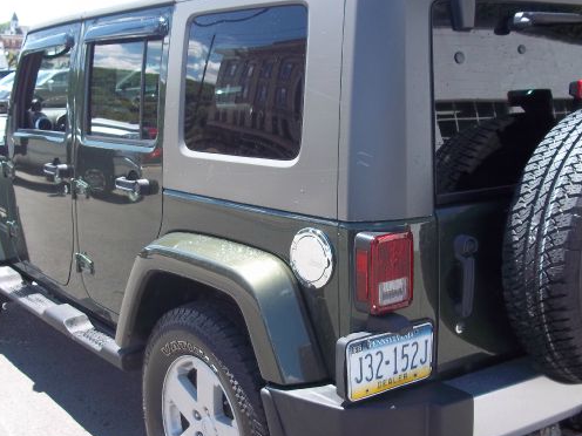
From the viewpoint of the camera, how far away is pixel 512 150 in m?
2.58

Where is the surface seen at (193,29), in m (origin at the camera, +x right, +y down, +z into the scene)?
(-0.37, -0.70, 2.77)

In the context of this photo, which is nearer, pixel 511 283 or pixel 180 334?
pixel 511 283

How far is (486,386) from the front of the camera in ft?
7.52

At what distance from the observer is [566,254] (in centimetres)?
208

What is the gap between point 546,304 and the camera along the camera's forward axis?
2128 millimetres

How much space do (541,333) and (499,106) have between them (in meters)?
0.82

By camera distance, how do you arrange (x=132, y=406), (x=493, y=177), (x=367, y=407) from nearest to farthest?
(x=367, y=407) < (x=493, y=177) < (x=132, y=406)

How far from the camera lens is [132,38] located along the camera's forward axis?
3.13 metres

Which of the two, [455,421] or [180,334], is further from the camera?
[180,334]

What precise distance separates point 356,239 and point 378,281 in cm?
14

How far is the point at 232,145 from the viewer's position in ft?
8.49

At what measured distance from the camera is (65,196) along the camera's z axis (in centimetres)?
365

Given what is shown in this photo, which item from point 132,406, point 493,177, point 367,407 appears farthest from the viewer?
point 132,406

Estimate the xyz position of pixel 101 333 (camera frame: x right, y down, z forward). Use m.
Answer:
(-0.89, 0.54, 3.43)

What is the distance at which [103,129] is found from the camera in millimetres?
3388

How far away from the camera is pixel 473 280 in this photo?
2.31 meters

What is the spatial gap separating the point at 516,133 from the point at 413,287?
30.2 inches

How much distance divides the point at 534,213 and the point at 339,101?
2.14 ft

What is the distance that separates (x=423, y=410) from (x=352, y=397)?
0.74ft

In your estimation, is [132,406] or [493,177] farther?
[132,406]

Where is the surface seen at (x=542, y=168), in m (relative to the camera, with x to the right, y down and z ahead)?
(0.74, -0.15, 2.20)

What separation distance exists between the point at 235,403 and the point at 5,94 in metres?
25.8
